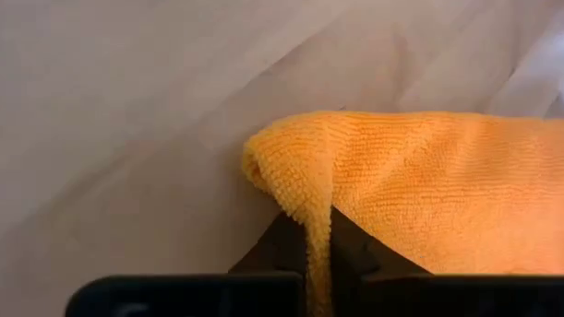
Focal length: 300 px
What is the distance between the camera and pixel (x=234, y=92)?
about 3.9 inches
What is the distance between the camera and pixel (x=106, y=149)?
about 3.2 inches
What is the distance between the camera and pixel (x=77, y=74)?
about 3.1 inches
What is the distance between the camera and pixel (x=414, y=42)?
about 5.5 inches
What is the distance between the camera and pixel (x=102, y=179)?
about 3.2 inches
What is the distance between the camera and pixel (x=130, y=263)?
about 3.3 inches
